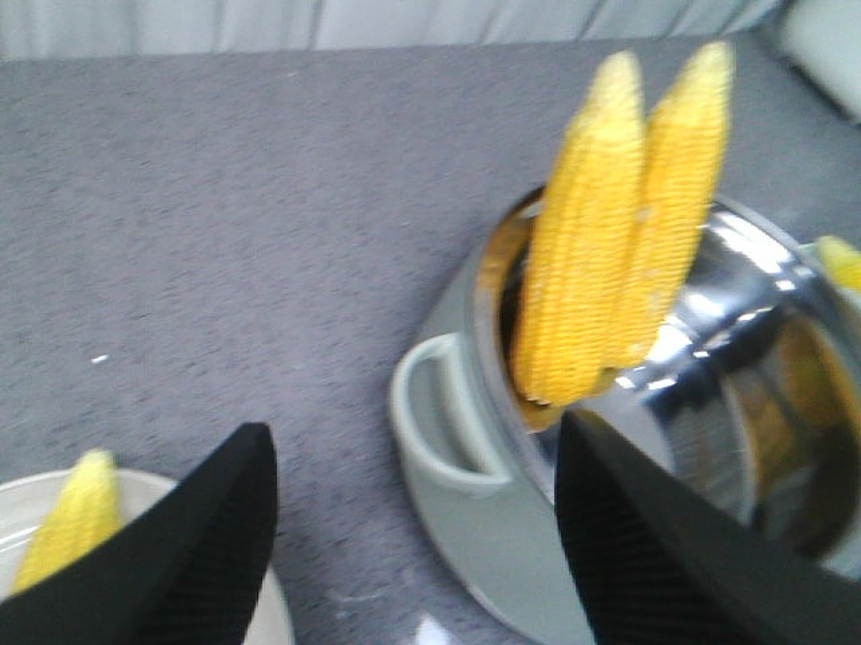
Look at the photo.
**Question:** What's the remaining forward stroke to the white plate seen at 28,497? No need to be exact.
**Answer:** 16cm.

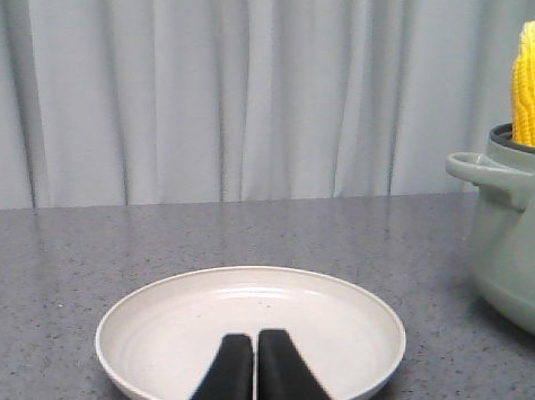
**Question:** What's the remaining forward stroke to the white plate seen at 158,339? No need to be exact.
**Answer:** 23cm.

